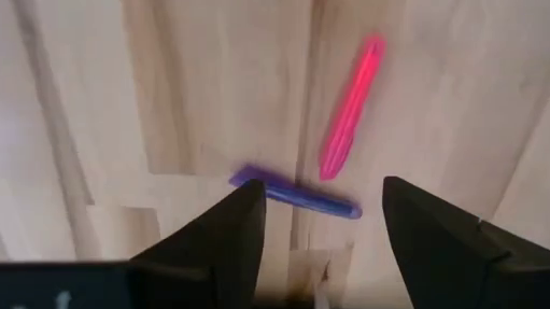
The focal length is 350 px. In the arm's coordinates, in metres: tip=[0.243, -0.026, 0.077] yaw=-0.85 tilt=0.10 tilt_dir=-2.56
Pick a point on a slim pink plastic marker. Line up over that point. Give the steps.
Slim pink plastic marker: pixel (341, 131)
Spot straight below the gripper: (316, 96)
Error right in the image ≈ 0.014 m
Error up in the image ≈ -0.022 m
Image right, in the arm's axes = (cos(yaw), sin(yaw)) = (cos(-0.85), sin(-0.85)) = (0.660, -0.751)
Image up, in the arm's axes = (-sin(yaw), cos(yaw)) = (0.751, 0.660)
Move = error right · image right + error up · image up = 0.014 · (0.660, -0.751) + (-0.022) · (0.751, 0.660) = (-0.007, -0.025) m
New position = tip + move = (0.243, -0.026) + (-0.007, -0.025) = (0.236, -0.051) m
Length of the move = √((-0.007)² + (-0.025)²) = 0.026 m
Lined up before moving (within 0.02 m)? 0.026 ≥ 0.02, so no
